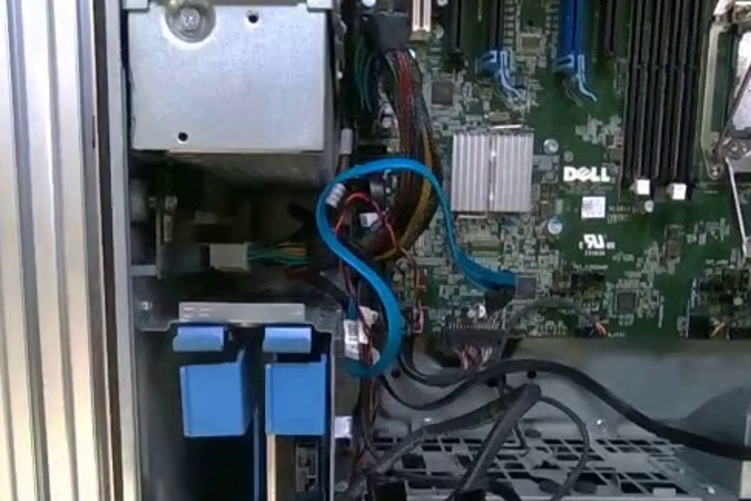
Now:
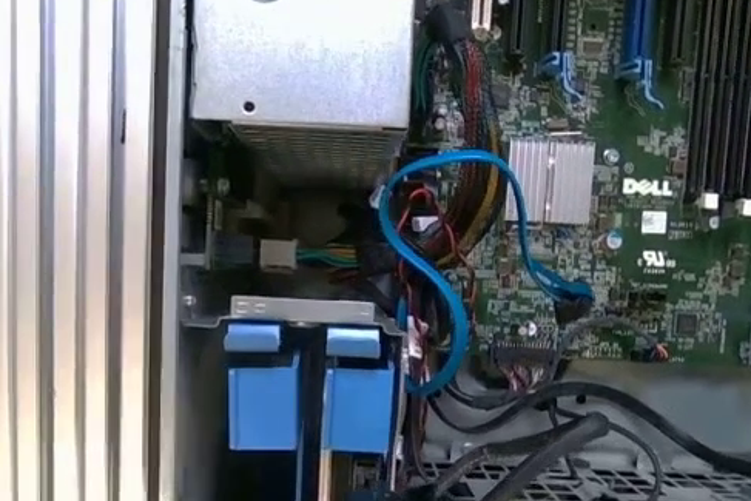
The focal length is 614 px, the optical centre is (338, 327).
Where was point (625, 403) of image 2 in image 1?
[574, 377]
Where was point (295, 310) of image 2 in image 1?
[236, 313]
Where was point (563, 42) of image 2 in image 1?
[501, 40]
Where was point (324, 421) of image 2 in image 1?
[267, 409]
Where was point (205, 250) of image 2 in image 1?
[156, 261]
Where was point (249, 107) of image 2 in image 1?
[182, 137]
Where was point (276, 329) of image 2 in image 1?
[220, 330]
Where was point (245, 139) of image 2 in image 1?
[187, 160]
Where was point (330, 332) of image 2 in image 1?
[267, 331]
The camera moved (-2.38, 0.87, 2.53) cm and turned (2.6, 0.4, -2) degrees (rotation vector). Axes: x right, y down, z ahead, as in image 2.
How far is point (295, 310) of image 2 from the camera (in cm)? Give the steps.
Same point in image 1: (236, 313)
Lens distortion: small
Without the rotation = (236, 313) rotated by (-2.6, -0.4, 2) degrees = (232, 337)
Parallax in x = 232 - 295 = -63 px
Pixels from centre = 232 - 338 = -106 px
Depth = (focal length * move right - pixels from centre * move ahead) / parallax = (614 * (-2.38) - (-106) * 2.53) / (-63) = (-1461.32 - (-268.18)) / (-63) = -1193.14 / (-63) = 18.9 cm
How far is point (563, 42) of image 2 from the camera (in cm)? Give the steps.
Same point in image 1: (501, 40)
Lens distortion: small
Without the rotation = (501, 40) rotated by (-2.6, -0.4, 2) degrees = (503, 79)
Parallax in x = 503 - 563 = -60 px
Pixels from centre = 503 - 338 = 165 px
Depth = (focal length * move right - pixels from centre * move ahead) / parallax = (614 * (-2.38) - 165 * 2.53) / (-60) = (-1461.32 - 417.45) / (-60) = -1878.77 / (-60) = 31.3 cm
